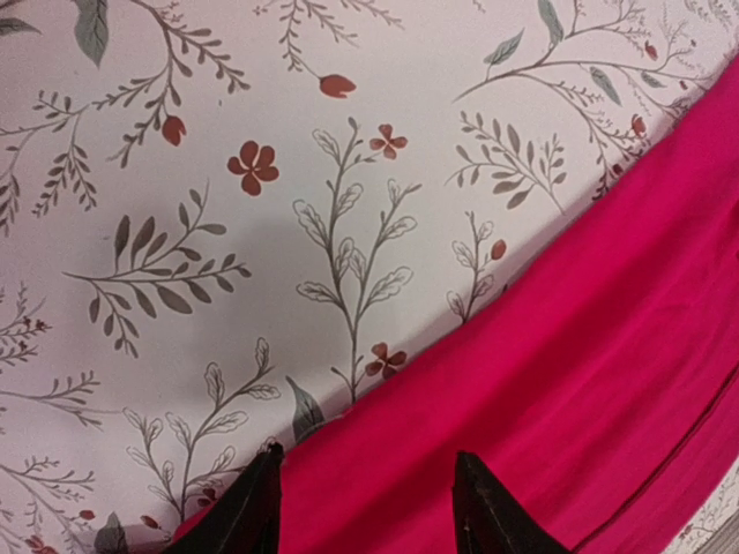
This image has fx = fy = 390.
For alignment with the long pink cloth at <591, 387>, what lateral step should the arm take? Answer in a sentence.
Relative to the jaws, the side-to-side position of the long pink cloth at <591, 387> is 9.9 cm right.
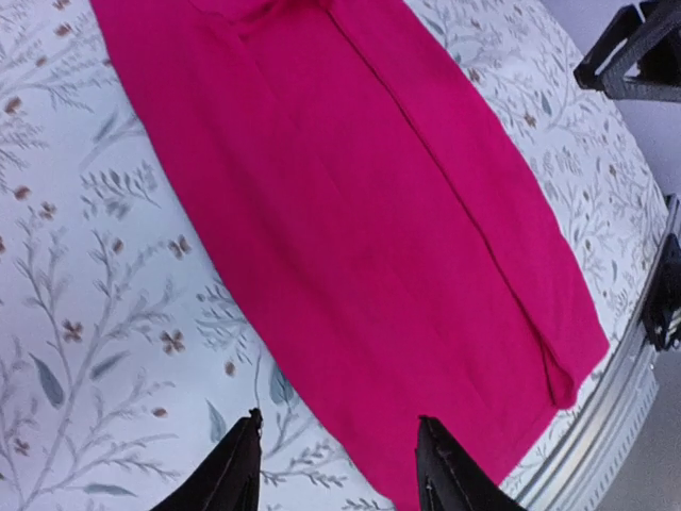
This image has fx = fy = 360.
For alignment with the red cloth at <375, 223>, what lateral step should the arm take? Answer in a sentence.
Relative to the jaws, the side-to-side position of the red cloth at <375, 223> is 2.3 cm right.
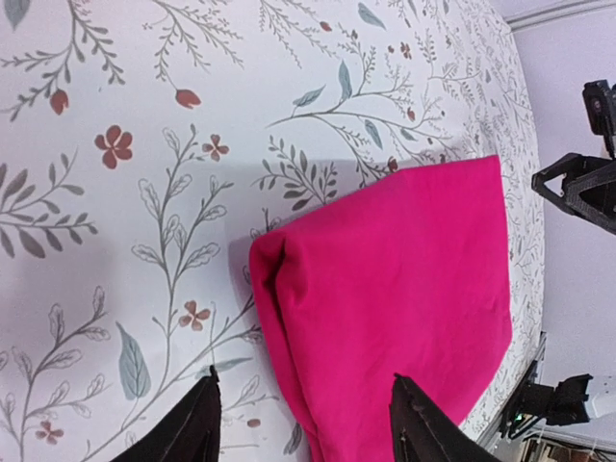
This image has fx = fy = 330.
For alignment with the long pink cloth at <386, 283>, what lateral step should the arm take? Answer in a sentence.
Relative to the jaws, the side-to-side position of the long pink cloth at <386, 283> is 4.4 cm right.
